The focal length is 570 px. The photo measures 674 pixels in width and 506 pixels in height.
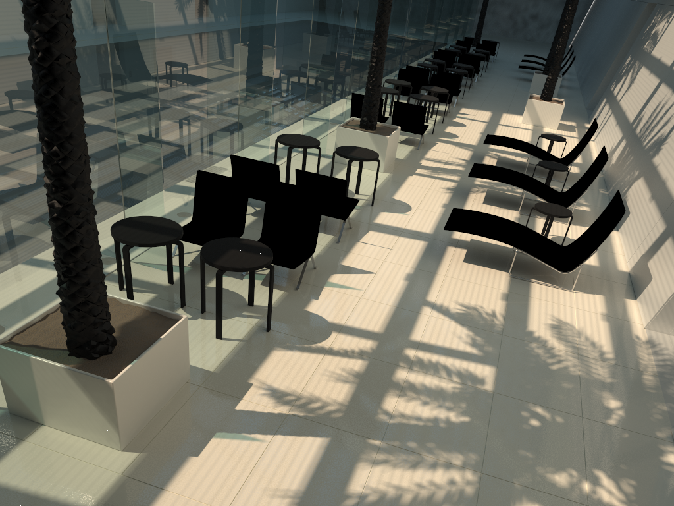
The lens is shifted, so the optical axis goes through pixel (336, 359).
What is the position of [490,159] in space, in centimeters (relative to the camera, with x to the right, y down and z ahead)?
(336, -438, 1254)

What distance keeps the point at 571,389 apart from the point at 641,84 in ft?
36.2

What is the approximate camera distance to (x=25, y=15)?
2.97 m

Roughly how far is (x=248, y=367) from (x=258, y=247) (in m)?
1.21

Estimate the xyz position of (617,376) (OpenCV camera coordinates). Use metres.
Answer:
(2.89, 0.17, 5.93)

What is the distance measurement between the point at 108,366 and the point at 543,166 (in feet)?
30.2

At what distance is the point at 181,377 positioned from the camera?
489cm

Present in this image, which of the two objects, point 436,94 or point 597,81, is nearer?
point 436,94

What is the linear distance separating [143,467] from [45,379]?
93 centimetres

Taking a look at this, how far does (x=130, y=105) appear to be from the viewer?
5.66 m

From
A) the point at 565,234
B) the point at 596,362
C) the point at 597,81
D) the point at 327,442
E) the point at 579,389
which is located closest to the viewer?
the point at 327,442

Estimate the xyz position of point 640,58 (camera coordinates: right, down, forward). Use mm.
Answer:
(7728, -7648, 14599)

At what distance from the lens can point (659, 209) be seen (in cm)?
826

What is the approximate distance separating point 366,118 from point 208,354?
7.14 metres

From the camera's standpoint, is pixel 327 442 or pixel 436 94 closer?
pixel 327 442

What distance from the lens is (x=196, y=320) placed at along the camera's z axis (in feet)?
19.1

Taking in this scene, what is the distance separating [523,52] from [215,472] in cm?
3680

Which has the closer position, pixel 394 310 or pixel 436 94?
pixel 394 310

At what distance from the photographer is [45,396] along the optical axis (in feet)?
13.8

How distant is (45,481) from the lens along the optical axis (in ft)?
12.9

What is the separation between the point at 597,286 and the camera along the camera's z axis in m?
7.72

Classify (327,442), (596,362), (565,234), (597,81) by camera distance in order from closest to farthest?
(327,442) < (596,362) < (565,234) < (597,81)

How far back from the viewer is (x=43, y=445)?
13.8ft
